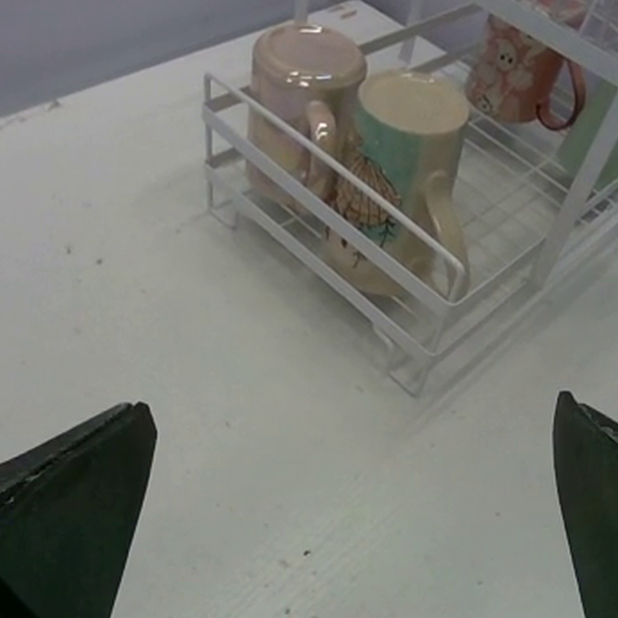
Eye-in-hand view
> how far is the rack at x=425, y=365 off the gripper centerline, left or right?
4.1 centimetres right
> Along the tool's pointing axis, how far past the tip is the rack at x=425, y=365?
roughly 23.1 centimetres
